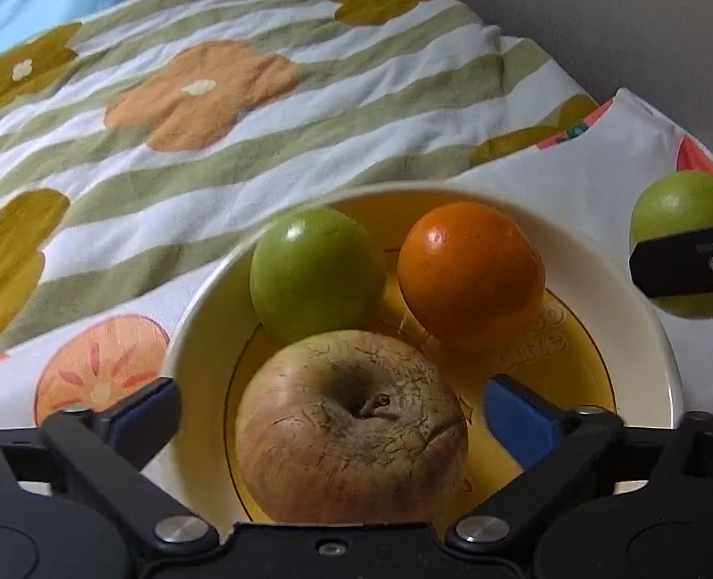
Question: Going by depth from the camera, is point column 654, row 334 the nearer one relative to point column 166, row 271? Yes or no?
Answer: yes

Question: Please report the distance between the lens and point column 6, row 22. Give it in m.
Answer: 0.975

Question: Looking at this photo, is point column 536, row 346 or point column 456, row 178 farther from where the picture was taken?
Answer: point column 456, row 178

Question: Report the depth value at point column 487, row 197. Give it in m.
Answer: 0.226

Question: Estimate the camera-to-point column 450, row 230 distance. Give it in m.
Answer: 0.188

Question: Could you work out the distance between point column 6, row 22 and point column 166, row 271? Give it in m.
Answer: 1.116

